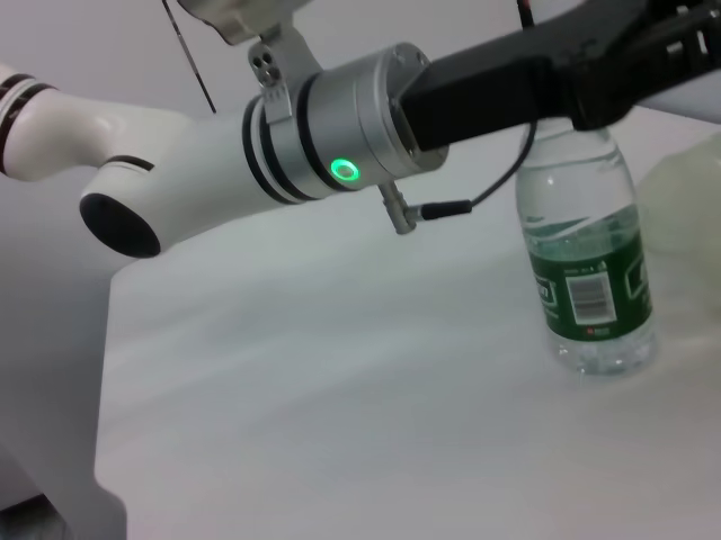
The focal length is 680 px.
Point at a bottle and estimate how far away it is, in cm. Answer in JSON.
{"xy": [586, 282], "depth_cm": 35.6}
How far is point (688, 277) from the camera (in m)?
0.449
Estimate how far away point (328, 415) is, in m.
0.442
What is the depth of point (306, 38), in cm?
80.8
